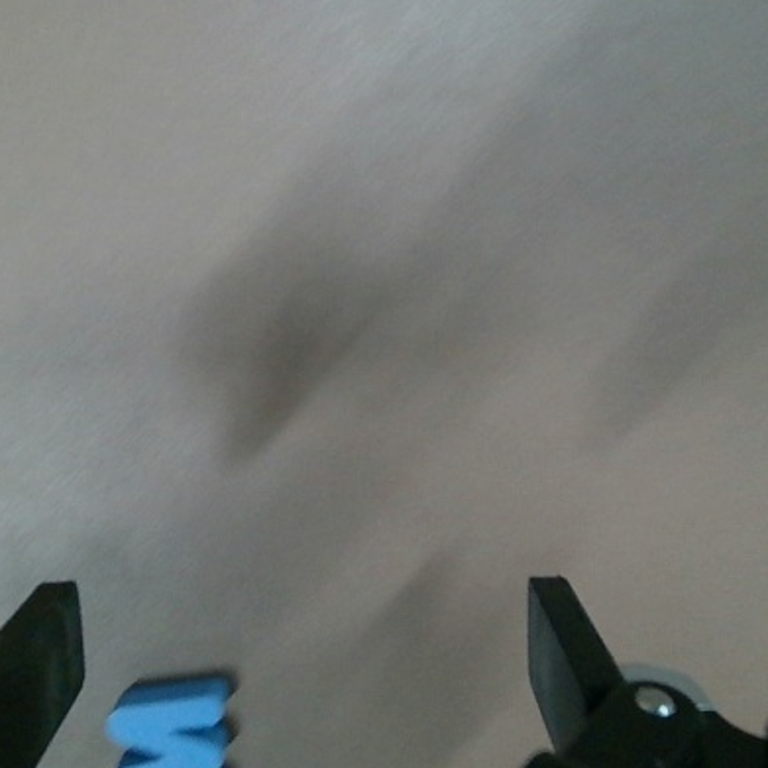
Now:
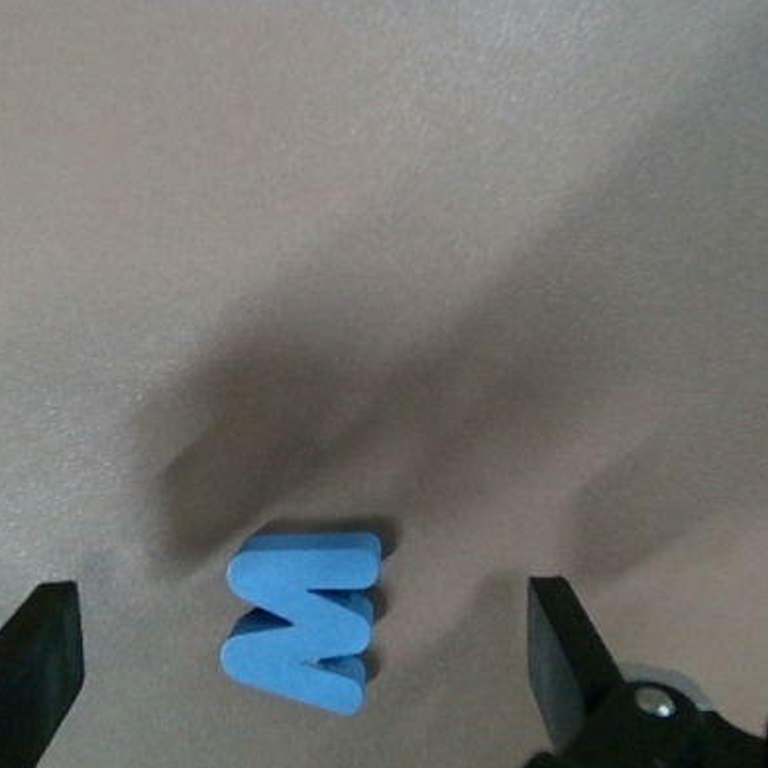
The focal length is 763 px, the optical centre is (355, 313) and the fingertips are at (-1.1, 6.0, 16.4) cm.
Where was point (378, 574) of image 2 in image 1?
[224, 711]
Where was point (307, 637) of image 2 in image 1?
[173, 765]
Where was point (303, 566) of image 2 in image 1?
[165, 714]
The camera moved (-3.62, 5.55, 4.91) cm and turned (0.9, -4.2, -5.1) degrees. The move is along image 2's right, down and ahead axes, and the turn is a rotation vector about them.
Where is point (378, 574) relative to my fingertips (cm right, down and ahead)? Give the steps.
Match in image 1: (224, 711)
Lens distortion: small
With the camera's turn undone = (224, 711) rotated by (-0.9, 4.2, 5.1) degrees = (245, 711)
Disparity in y = 711 − 574 = 137 px
Pixels from centre = 711 − 313 = 398 px
Depth = (focal length × move down − pixels from centre × move ahead) ÷ disparity = (763 × 5.55 − 398 × 4.91) ÷ 137 = (4234.65 − 1954.18) ÷ 137 = 2280.47 ÷ 137 = 16.6 cm
Right of the camera = (x − centre x) × depth ÷ focal length = (378 − 355) × 16.6 ÷ 763 = 0.5 cm
Down from the camera = (y − centre y) × depth ÷ focal length = (574 − 313) × 16.6 ÷ 763 = 5.7 cm
Offset = (right, down, depth) − fingertips = (0.5, 5.7, 16.6) − (-1.1, 6.0, 16.4) = (1.6, -0.3, 0.2) cm
Between the fingers? yes
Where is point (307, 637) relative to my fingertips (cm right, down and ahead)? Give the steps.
Match in image 1: (173, 765)
Lens distortion: small
With the camera's turn undone = (173, 765) rotated by (-0.9, 4.2, 5.1) degrees = (190, 758)
Disparity in y = 758 − 637 = 121 px
Pixels from centre = 758 − 313 = 445 px
Depth = (focal length × move down − pixels from centre × move ahead) ÷ disparity = (763 × 5.55 − 445 × 4.91) ÷ 121 = (4234.65 − 2184.95) ÷ 121 = 2049.7 ÷ 121 = 16.9 cm
Right of the camera = (x − centre x) × depth ÷ focal length = (307 − 355) × 16.9 ÷ 763 = -1.1 cm
Down from the camera = (y − centre y) × depth ÷ focal length = (637 − 313) × 16.9 ÷ 763 = 7.2 cm
Offset = (right, down, depth) − fingertips = (-1.1, 7.2, 16.9) − (-1.1, 6.0, 16.4) = (0.0, 1.2, 0.5) cm
Between the fingers? maybe
